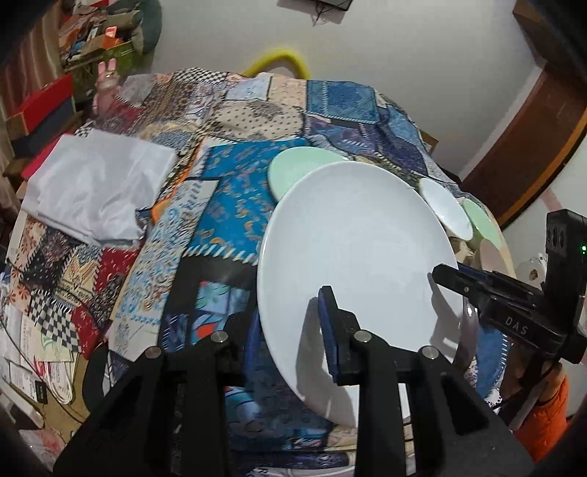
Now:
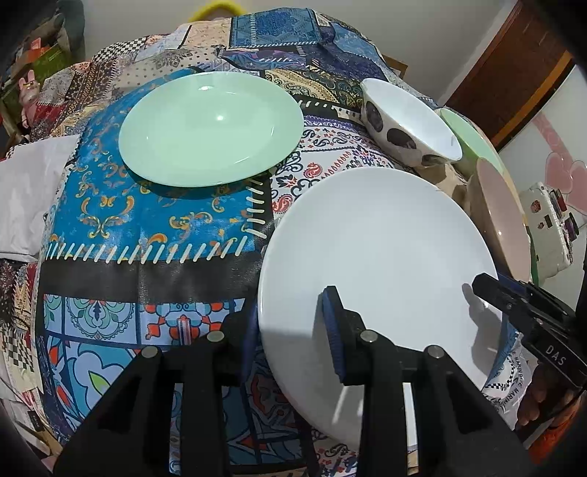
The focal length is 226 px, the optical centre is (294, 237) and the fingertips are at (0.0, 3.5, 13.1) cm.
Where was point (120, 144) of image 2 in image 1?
[272, 190]
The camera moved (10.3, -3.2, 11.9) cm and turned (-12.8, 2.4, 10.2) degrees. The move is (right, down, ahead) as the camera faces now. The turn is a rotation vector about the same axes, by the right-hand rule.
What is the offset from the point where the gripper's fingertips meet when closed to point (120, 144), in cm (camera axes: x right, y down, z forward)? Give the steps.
Match in image 1: (272, 190)
Lens distortion: too large to triangulate
Estimated depth ≈ 14.4 cm
Right of the camera ≈ -15.6 cm
Down from the camera ≈ -8.3 cm
Offset = (right, down, depth) - fingertips = (-15.6, -8.3, 14.4) - (0.0, 3.5, 13.1) = (-15.6, -11.8, 1.3) cm
Between the fingers? no
